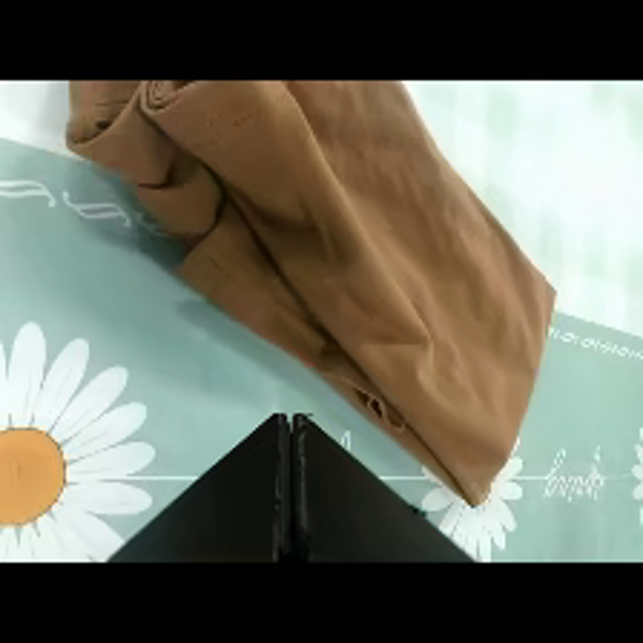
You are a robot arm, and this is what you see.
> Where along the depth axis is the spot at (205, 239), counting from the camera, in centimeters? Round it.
32
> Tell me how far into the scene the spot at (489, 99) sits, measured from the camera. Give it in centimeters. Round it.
51
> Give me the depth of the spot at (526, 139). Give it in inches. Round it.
21
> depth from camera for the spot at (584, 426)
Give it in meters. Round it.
0.58
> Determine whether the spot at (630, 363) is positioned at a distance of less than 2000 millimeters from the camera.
Yes.
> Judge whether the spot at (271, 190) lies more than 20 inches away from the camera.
No.
